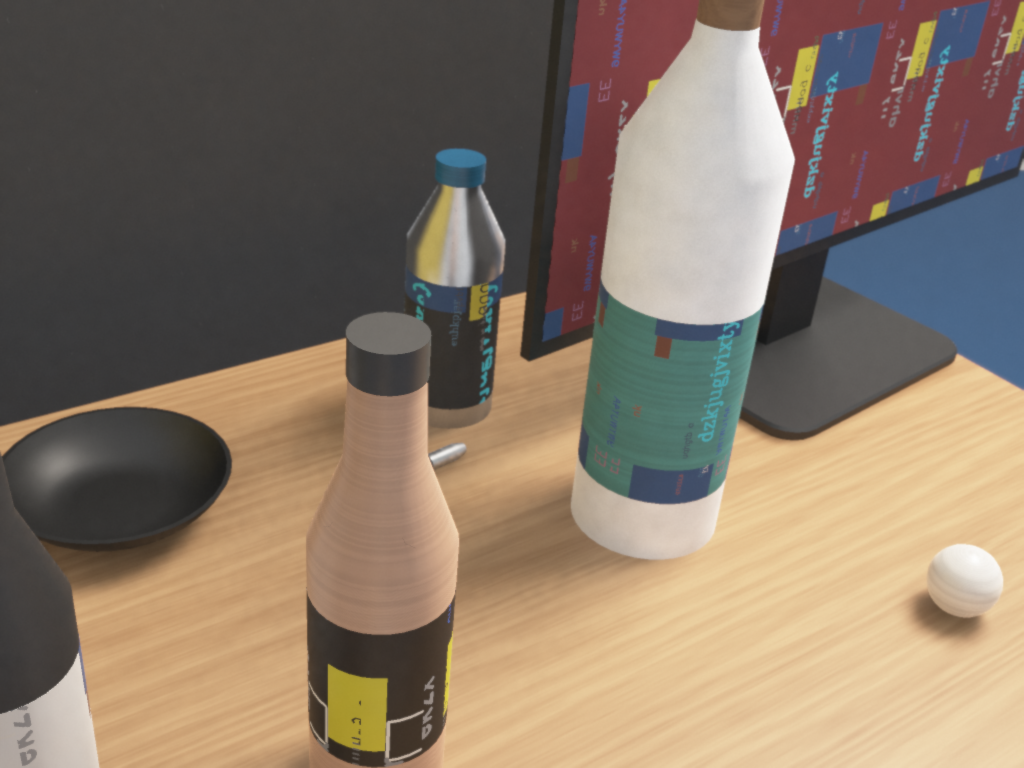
Based on this photo, what's the distance between the bottle seen at column 457, row 289 and the plug seen at column 446, row 454 in centimeters? Roughly is fine. Return JSON.
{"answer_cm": 10}
Based on this photo, what's the distance between the spot at pixel column 364, row 721 and the bowl seen at column 116, row 477 in centimeters? Roughly is fine. Return JSON.
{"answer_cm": 29}
Based on this photo, what's the distance between the spot at pixel column 380, row 557 and the spot at pixel column 236, row 162 in centimeters? Roughly is fine. Return JSON.
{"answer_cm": 56}
Based on this photo, what's the distance between the spot at pixel column 906, row 225 and the spot at pixel column 31, row 622 in centimeters? Roughly is fine. Return JSON.
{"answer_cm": 265}
Based on this photo, what's the distance between the spot at pixel column 769, row 13 and the spot at pixel column 663, row 666 in centimeters? Roughly is fine. Return JSON.
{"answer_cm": 38}
Tell me the distance from the camera to the plug seen at column 446, row 454. Give it in centimeters. Roughly is fine. Return JSON.
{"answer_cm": 74}
Check whether the distance from the camera to the bottle seen at column 457, row 289 is below 200 cm. Return JSON.
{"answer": true}
